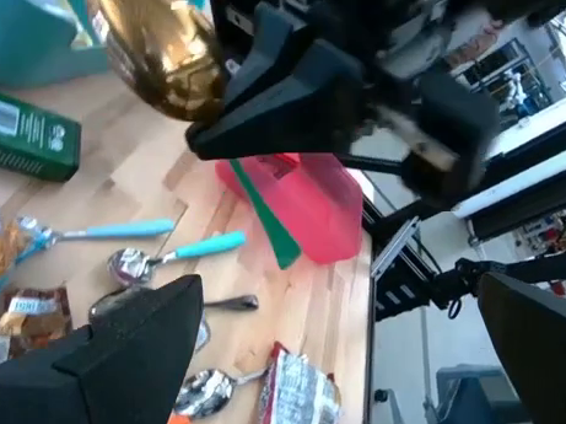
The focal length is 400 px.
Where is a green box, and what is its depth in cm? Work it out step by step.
Position in the image: (17, 137)
Opposite edges: (13, 170), (31, 104)
Span in the image = √((31 - 13)² + (170 - 104)²) = 68 px
Actual span ≈ 6.0 cm
Distance = focal length · actual span / span in the image = 400 · 6.0 / 68 = 35.3 cm
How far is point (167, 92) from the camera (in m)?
0.158
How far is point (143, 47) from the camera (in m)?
0.149
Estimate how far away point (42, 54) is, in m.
0.339
